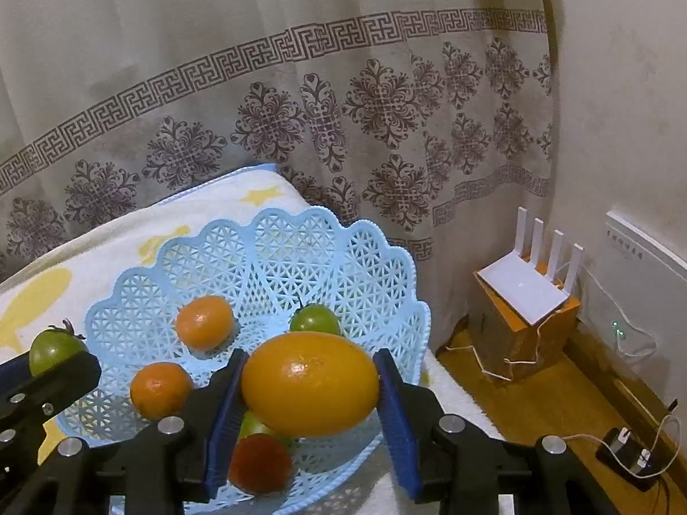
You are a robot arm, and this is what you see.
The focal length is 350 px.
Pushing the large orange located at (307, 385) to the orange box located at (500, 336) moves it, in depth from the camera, farther
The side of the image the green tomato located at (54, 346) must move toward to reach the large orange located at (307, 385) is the right.
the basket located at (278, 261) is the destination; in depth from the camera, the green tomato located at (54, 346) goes farther
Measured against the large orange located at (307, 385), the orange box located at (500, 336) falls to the right in the image.
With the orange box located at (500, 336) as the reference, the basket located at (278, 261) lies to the left in the picture.
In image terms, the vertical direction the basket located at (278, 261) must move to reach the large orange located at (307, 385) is down.
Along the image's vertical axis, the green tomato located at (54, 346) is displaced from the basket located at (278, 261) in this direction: down.
